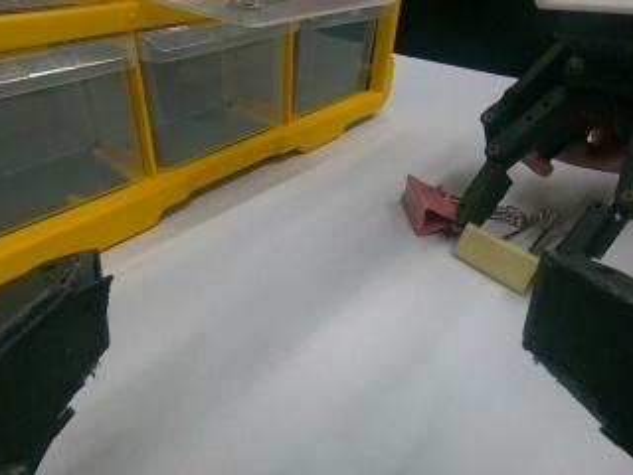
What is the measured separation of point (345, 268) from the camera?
0.788ft

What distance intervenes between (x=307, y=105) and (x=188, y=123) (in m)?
0.120

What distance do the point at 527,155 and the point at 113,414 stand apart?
0.862 feet

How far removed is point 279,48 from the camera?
0.963 feet

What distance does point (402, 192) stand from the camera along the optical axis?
1.017ft

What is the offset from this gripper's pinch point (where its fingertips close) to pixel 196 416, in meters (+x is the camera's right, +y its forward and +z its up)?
(-0.045, 0.049, -0.062)

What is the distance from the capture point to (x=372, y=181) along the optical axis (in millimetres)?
321

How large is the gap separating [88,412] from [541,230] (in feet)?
0.887

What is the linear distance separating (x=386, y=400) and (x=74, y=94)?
19.8cm

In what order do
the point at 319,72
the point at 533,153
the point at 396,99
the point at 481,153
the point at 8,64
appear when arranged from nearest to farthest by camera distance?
the point at 8,64 < the point at 533,153 < the point at 319,72 < the point at 481,153 < the point at 396,99

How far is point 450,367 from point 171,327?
127 millimetres

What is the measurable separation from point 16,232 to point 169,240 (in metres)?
0.078

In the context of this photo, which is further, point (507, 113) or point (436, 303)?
point (507, 113)

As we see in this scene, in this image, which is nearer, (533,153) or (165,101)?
(165,101)

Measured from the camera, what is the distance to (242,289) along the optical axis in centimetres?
22.0

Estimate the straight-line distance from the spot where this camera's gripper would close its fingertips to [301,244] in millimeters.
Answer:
141

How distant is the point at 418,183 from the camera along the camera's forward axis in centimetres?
28.5

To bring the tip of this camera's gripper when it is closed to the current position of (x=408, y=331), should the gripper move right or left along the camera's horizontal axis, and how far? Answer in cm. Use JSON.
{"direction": "right", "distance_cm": 4.4}

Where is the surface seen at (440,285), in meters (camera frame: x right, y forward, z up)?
(0.065, 0.236, -0.026)

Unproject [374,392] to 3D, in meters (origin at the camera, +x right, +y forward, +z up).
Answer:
(0.024, 0.179, -0.064)

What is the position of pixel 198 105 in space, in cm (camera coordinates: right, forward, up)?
(-7.3, 26.0, 8.2)

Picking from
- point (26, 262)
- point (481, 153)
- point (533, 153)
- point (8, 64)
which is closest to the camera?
point (8, 64)

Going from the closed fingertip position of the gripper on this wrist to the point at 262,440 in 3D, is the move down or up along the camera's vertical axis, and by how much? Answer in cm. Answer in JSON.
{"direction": "down", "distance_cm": 6.8}

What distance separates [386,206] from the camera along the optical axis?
0.965 ft

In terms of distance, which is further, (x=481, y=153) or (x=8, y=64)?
(x=481, y=153)

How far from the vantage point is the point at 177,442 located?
15.4 centimetres

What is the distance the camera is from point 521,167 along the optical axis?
35.5 centimetres
